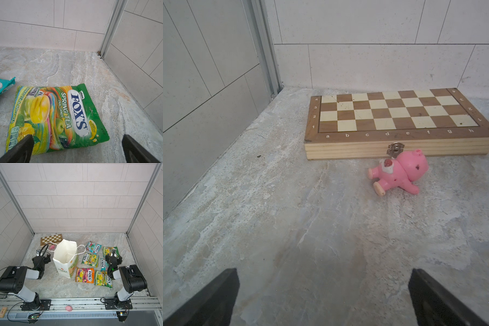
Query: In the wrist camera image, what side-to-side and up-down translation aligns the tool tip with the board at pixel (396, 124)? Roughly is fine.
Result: right 0.10m / up 0.03m
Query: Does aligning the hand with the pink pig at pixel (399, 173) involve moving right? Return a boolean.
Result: true
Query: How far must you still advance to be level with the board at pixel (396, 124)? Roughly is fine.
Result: 0.19m
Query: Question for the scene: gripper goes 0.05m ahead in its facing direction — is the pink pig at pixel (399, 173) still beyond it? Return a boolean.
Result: true
